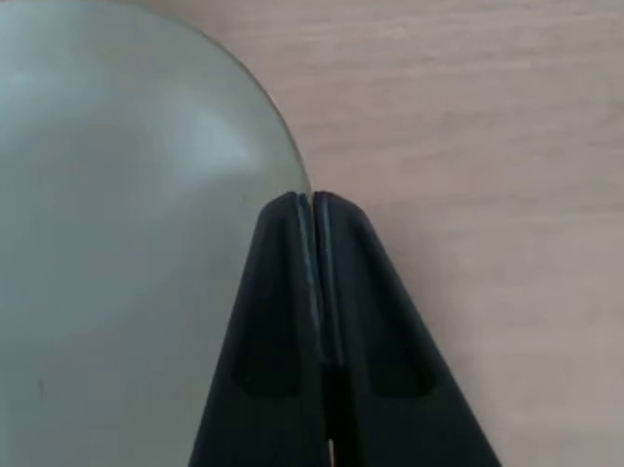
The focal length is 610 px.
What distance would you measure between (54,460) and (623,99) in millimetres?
184

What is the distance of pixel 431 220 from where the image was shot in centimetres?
16.6

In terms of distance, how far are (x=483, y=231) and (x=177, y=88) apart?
9.2 centimetres

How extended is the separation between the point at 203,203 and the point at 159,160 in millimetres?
19

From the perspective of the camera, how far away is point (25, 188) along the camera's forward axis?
0.17m

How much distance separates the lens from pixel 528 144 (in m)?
0.17

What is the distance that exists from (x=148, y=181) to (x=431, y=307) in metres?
0.08

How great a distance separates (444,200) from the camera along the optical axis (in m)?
0.17

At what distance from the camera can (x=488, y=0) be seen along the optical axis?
7.58 inches

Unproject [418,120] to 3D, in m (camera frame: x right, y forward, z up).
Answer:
(0.030, 0.178, 0.033)

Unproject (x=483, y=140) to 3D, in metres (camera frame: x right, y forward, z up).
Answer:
(0.047, 0.175, 0.026)

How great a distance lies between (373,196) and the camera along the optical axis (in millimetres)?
169

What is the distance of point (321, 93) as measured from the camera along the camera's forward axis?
0.596 feet

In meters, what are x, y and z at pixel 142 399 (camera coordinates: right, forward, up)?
(-0.045, 0.158, -0.044)

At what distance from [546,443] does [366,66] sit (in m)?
0.11

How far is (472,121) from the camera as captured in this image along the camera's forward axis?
177 millimetres

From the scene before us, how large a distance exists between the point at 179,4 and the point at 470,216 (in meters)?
0.11

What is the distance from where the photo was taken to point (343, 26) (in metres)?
0.19
